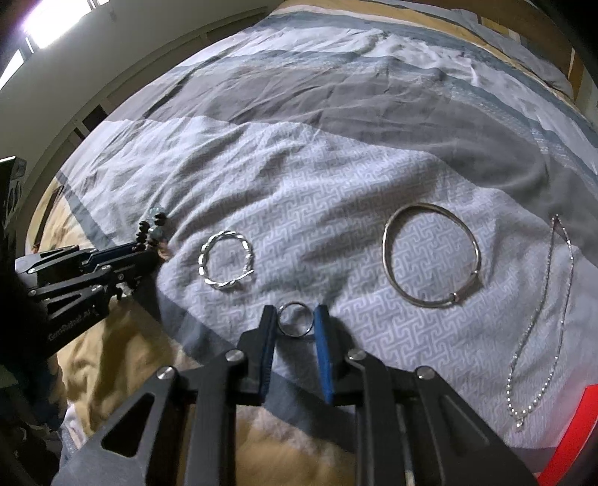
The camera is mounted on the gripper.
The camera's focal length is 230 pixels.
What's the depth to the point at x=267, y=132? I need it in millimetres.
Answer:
approximately 193 mm
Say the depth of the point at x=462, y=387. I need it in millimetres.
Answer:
approximately 84 mm
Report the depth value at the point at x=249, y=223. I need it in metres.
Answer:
approximately 0.151 m
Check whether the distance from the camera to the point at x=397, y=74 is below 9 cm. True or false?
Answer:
false
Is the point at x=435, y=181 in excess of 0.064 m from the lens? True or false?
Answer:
true
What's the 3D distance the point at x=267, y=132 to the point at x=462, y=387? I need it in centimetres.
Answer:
approximately 24.6 cm
